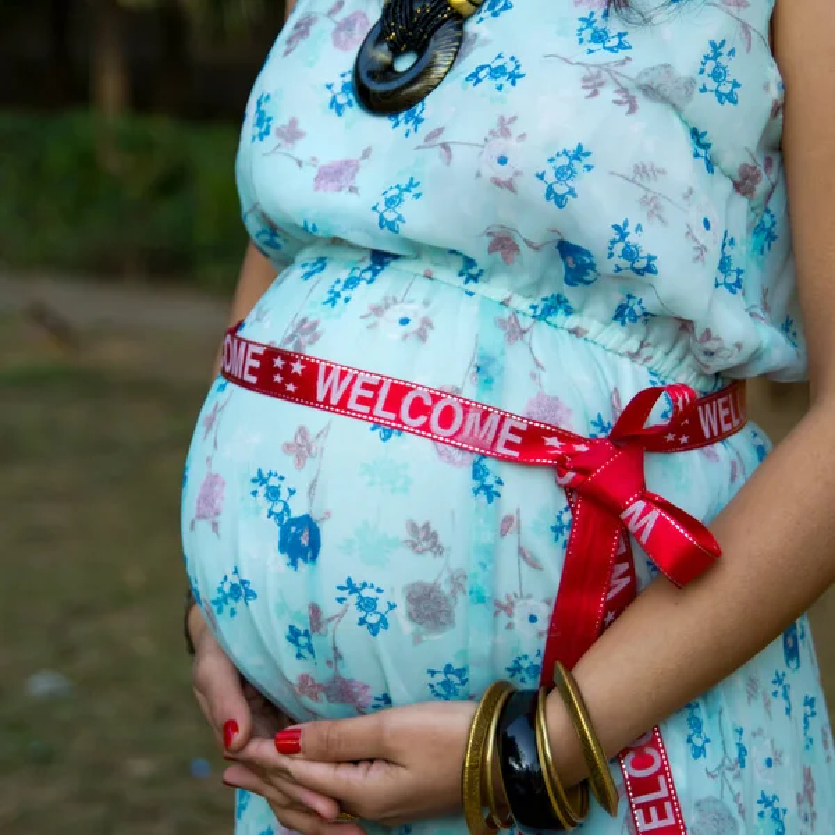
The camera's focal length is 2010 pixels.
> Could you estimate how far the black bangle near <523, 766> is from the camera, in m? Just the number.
0.935
